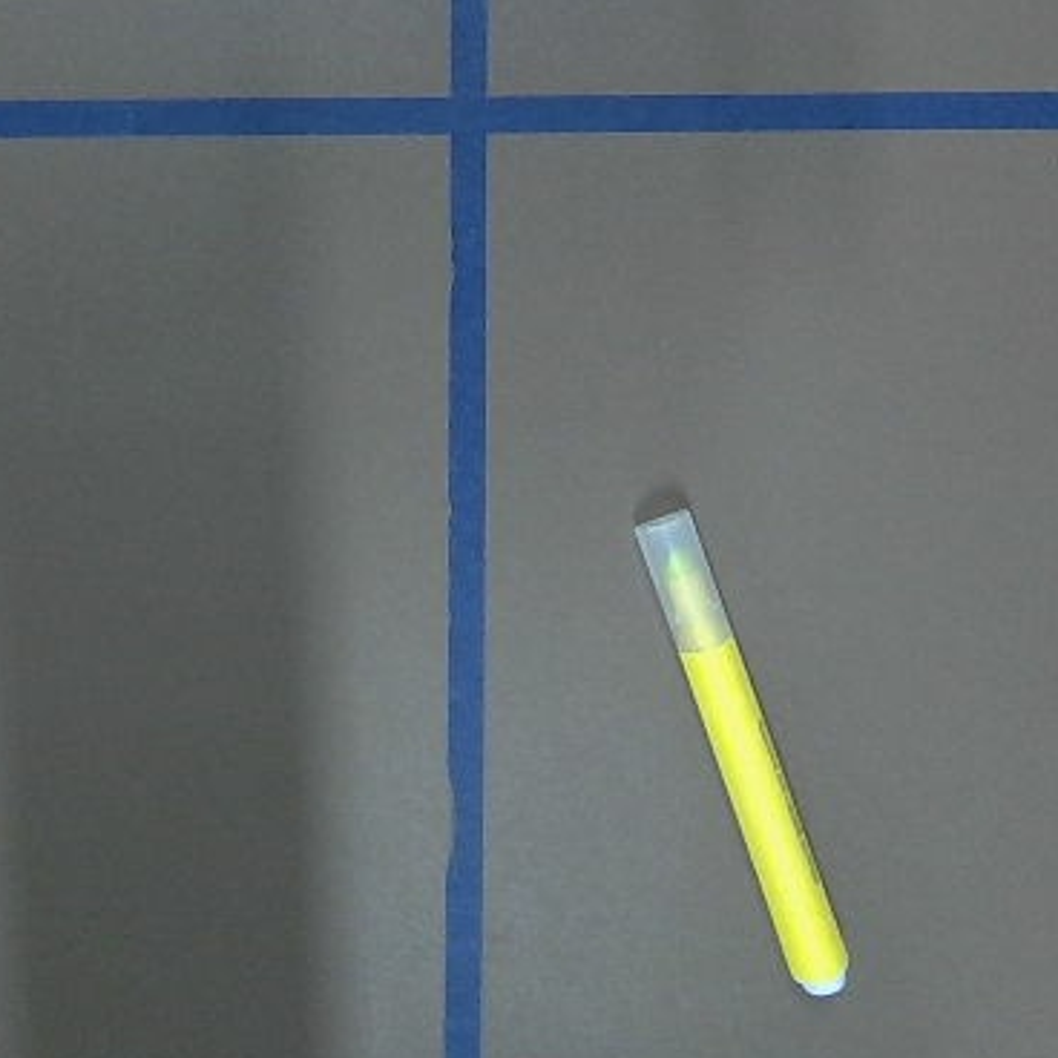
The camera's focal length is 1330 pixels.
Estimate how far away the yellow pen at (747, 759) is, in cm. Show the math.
Real size ≈ 13.7 cm
Opposite edges: (663, 519), (830, 993)
Apparent size = sqrt((830 - 663)^2 + (993 - 519)^2) = 503 px
Distance = focal length * real size / apparent size = 1330 * 13.7 / 503 = 36.2 cm
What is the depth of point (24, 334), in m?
0.365
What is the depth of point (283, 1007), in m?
0.369
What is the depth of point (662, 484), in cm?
36.4
